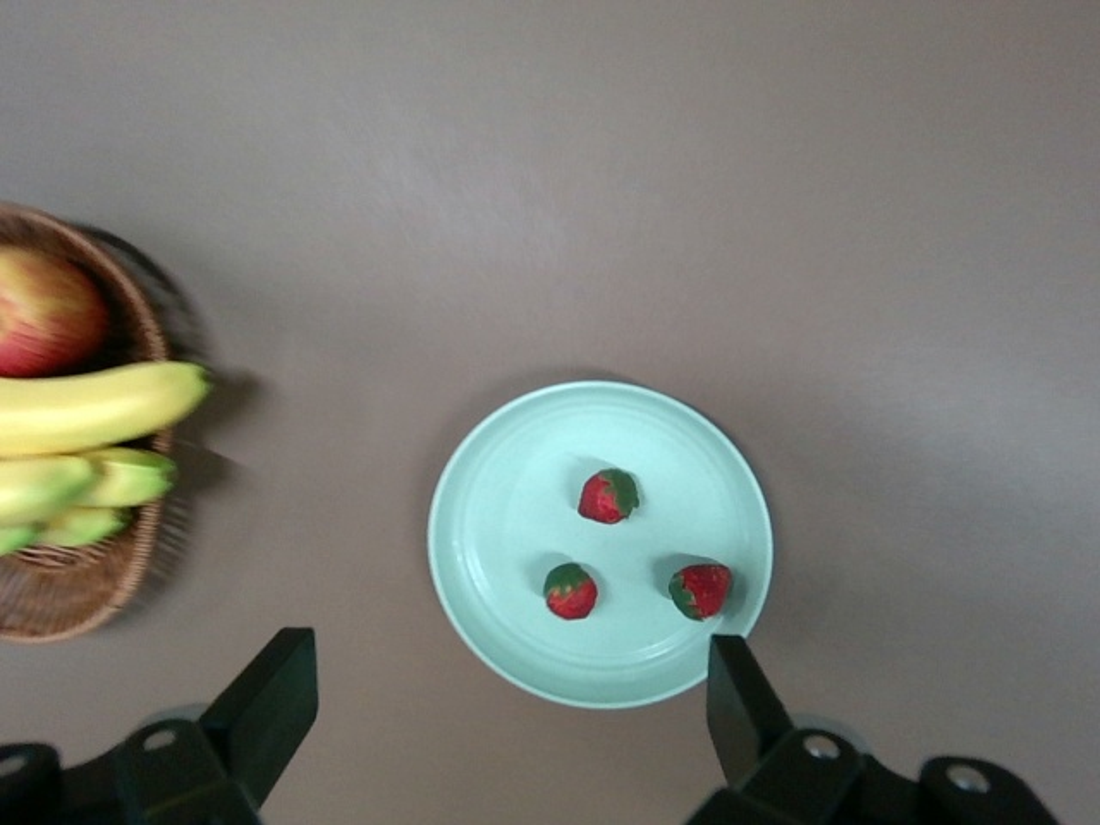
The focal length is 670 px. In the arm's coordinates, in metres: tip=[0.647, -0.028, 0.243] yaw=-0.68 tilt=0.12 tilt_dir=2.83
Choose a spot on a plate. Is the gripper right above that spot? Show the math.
Plate: pixel (506, 523)
Going straight down, the gripper lands at: (581, 471)
Offset right in the image ~ -0.047 m
Offset up in the image ~ -0.033 m
Image right, in the arm's axes = (cos(yaw), sin(yaw)) = (cos(-0.68), sin(-0.68)) = (0.778, -0.629)
Image up, in the arm's axes = (-sin(yaw), cos(yaw)) = (0.629, 0.778)
Move = offset right * image right + offset up * image up = -0.047 * (0.778, -0.629) + (-0.033) * (0.629, 0.778) = (-0.057, 0.004) m
New position = tip + move = (0.647, -0.028) + (-0.057, 0.004) = (0.590, -0.024) m
Length of the move = sqrt((-0.057)**2 + 0.004**2) = 0.057 m
Lined up (within 0.02 m)? 0.057 >= 0.02, so no
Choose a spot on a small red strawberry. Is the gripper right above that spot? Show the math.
Small red strawberry: pixel (571, 592)
Going straight down, the gripper lands at: (581, 471)
Offset right in the image ~ -0.005 m
Offset up in the image ~ -0.068 m
Image right, in the arm's axes = (cos(yaw), sin(yaw)) = (cos(-0.68), sin(-0.68)) = (0.778, -0.629)
Image up, in the arm's axes = (-sin(yaw), cos(yaw)) = (0.629, 0.778)
Move = offset right * image right + offset up * image up = -0.005 * (0.778, -0.629) + (-0.068) * (0.629, 0.778) = (-0.047, -0.050) m
New position = tip + move = (0.647, -0.028) + (-0.047, -0.050) = (0.600, -0.078) m
Length of the move = sqrt((-0.047)**2 + (-0.050)**2) = 0.069 m
Lined up (within 0.02 m)? 0.069 >= 0.02, so no
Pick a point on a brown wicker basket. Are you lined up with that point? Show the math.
Brown wicker basket: pixel (59, 592)
Going straight down, the gripper lands at: (581, 471)
Offset right in the image ~ -0.353 m
Offset up in the image ~ -0.082 m
Image right, in the arm's axes = (cos(yaw), sin(yaw)) = (cos(-0.68), sin(-0.68)) = (0.778, -0.629)
Image up, in the arm's axes = (-sin(yaw), cos(yaw)) = (0.629, 0.778)
Move = offset right * image right + offset up * image up = -0.353 * (0.778, -0.629) + (-0.082) * (0.629, 0.778) = (-0.326, 0.158) m
New position = tip + move = (0.647, -0.028) + (-0.326, 0.158) = (0.321, 0.130) m
Length of the move = sqrt((-0.326)**2 + 0.158**2) = 0.362 m
Lined up (within 0.02 m)? 0.362 >= 0.02, so no
